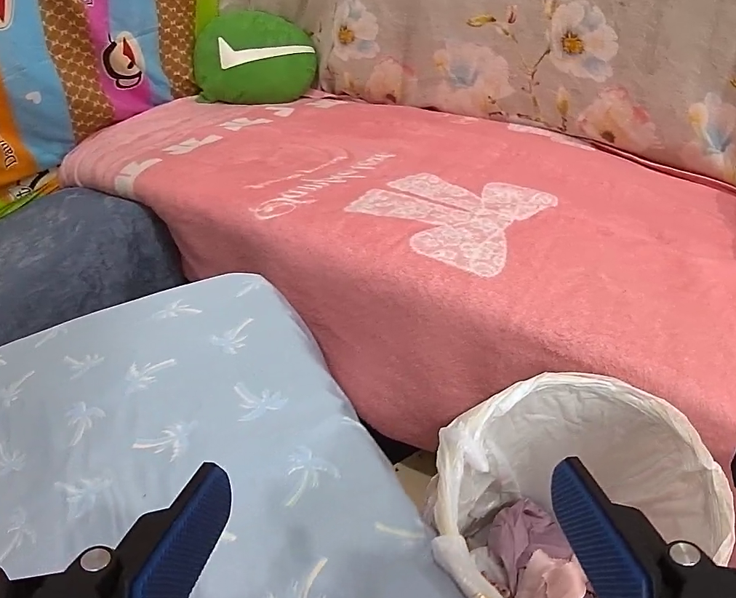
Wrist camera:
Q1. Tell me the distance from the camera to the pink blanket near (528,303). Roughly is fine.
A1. 16 inches

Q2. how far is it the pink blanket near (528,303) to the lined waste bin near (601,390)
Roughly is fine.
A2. 4 inches

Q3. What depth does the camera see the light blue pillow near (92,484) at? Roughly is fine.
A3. 11 inches

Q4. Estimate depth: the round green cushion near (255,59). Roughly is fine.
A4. 42 inches

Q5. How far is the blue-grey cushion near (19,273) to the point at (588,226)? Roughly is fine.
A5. 34 inches

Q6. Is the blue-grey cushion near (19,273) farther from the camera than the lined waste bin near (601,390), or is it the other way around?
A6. the blue-grey cushion

